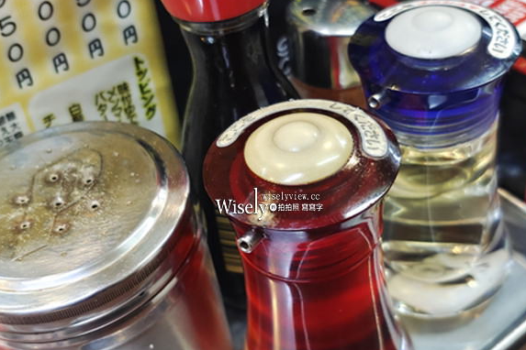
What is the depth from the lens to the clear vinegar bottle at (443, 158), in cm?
21.6
